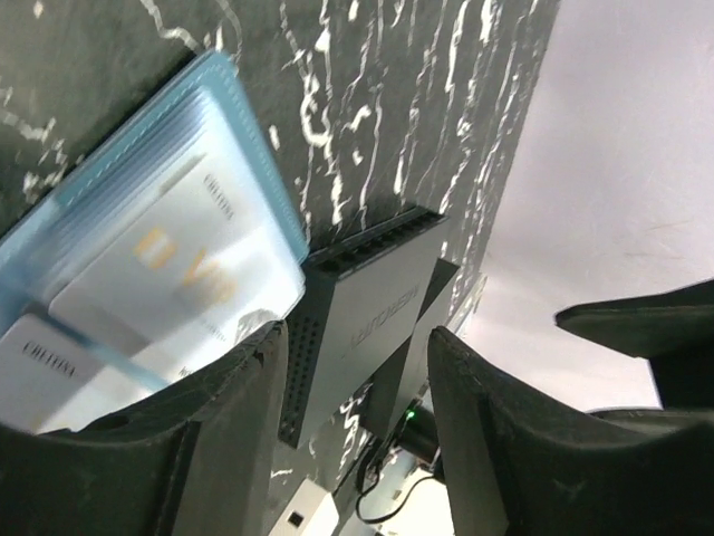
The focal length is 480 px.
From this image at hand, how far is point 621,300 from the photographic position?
0.673 feet

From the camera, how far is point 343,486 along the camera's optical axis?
0.504m

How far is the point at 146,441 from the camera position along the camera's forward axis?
0.056m

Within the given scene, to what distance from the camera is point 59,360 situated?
116mm

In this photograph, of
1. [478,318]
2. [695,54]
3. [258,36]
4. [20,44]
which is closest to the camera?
[20,44]

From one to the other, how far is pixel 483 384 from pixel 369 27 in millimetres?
162

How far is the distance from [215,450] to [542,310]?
75.2cm

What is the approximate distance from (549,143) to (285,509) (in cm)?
51.2

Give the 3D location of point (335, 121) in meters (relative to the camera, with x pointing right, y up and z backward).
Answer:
(-0.009, 0.062, -0.204)

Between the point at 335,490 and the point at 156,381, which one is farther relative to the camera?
the point at 335,490

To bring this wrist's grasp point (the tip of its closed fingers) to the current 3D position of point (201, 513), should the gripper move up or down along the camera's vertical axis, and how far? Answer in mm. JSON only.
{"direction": "down", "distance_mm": 17}

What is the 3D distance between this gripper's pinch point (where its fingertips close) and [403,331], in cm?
20.8

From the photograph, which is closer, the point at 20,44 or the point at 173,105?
the point at 20,44

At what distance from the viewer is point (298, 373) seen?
228 millimetres

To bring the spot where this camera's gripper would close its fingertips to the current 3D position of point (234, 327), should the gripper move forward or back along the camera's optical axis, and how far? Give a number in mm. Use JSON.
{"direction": "forward", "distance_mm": 19}

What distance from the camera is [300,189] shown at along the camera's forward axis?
0.661 feet

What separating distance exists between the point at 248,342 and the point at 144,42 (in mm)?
76

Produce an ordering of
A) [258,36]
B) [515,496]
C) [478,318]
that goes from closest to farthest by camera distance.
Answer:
1. [515,496]
2. [258,36]
3. [478,318]

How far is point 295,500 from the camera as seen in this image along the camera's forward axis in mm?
364

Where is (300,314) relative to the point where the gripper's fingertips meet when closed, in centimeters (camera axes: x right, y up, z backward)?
(-2.5, -0.2, -7.2)

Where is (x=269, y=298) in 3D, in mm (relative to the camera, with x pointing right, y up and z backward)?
(-32, -11, -178)

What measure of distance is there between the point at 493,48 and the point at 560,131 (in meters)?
0.275

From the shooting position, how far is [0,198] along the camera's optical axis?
0.327 ft

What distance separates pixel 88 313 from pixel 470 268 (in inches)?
23.48

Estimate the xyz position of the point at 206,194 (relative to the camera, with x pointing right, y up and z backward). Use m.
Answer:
(-0.039, 0.019, -0.128)

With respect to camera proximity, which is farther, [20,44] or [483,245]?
[483,245]

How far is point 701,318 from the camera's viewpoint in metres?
0.202
